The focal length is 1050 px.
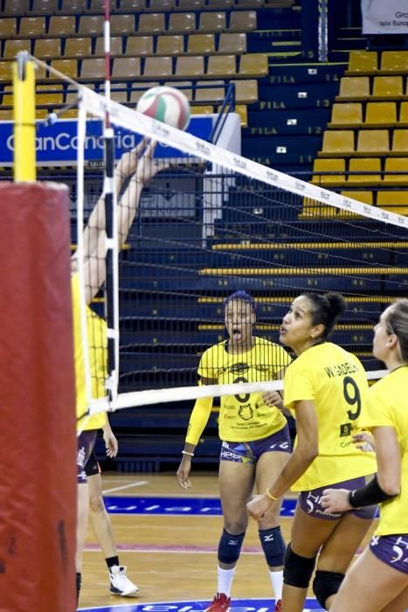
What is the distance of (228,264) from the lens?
11.4 metres

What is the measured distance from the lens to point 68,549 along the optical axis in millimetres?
3051

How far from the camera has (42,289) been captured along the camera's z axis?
9.78ft

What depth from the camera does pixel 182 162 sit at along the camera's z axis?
37.1 ft

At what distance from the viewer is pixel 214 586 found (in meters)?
6.73

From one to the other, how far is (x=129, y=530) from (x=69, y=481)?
5.79 metres

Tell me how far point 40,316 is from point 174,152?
9.30 m

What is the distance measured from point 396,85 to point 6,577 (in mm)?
12898

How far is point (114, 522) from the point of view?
9.00 metres

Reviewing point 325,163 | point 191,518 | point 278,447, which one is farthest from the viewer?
point 325,163

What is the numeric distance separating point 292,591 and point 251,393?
162cm

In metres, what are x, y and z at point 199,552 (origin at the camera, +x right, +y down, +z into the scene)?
(-0.03, 1.83, 7.76)

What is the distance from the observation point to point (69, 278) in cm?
311

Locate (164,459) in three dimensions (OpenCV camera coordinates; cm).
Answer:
(-44, 171, 1169)

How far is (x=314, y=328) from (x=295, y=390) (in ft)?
1.45

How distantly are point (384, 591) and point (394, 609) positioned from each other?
23 centimetres

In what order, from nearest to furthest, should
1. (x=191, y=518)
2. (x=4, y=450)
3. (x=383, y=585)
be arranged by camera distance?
(x=4, y=450) < (x=383, y=585) < (x=191, y=518)

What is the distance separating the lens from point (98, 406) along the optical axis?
392 centimetres

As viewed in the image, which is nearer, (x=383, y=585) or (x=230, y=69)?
(x=383, y=585)

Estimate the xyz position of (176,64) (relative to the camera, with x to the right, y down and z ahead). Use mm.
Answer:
(-405, -3615, 15664)

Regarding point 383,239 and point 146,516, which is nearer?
point 146,516

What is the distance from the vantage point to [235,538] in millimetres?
6004
